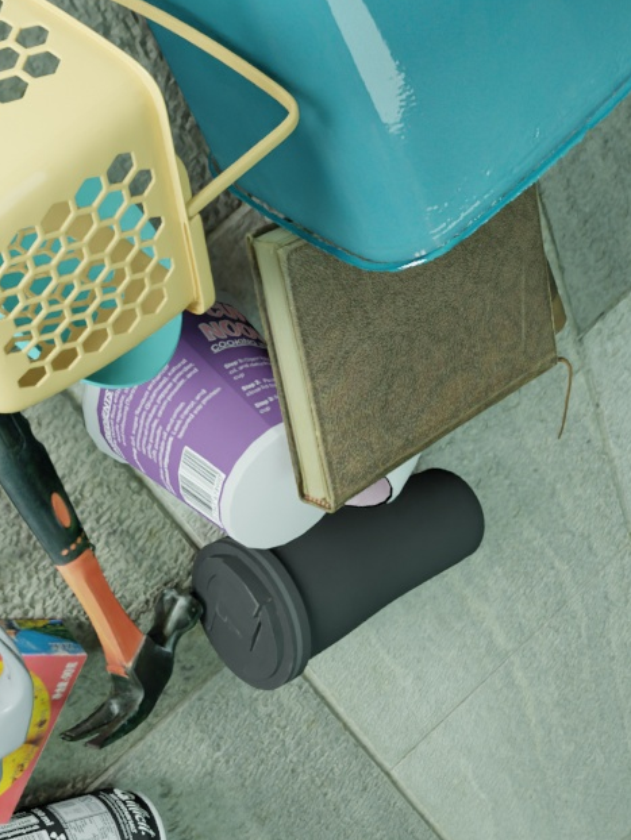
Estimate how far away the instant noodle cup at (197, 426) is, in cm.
71.0
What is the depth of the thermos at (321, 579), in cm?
87.4
